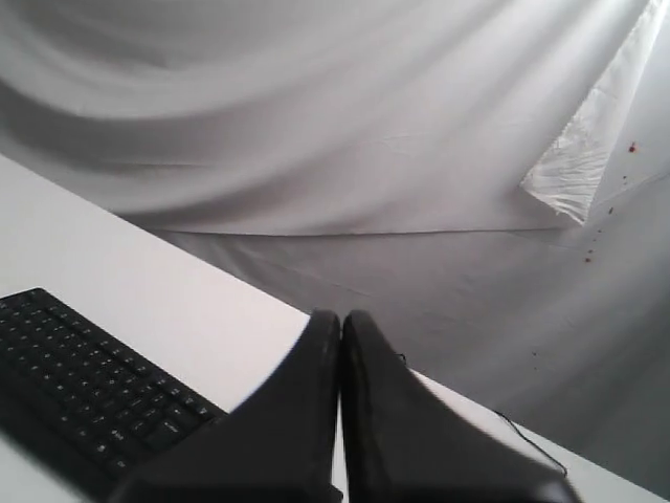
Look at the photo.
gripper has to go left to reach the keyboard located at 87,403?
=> Yes.
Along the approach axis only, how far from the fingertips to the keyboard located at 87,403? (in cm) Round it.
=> 29 cm.
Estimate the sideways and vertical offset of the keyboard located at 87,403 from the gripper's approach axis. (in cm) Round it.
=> Left 22 cm, down 24 cm.
